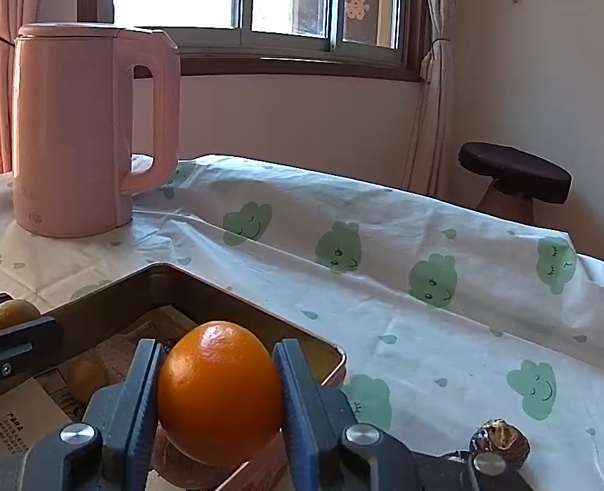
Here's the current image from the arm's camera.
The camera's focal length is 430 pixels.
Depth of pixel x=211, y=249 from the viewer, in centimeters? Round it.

Close to 39 centimeters.

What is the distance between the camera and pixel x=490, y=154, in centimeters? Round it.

192 centimeters, roughly.

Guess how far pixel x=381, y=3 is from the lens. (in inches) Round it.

It's roughly 79 inches from the lens.

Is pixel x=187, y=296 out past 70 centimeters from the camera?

No

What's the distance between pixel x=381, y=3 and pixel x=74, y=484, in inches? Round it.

Just about 94 inches.

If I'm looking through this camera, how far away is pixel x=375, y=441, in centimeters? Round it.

Close to 8 centimeters.

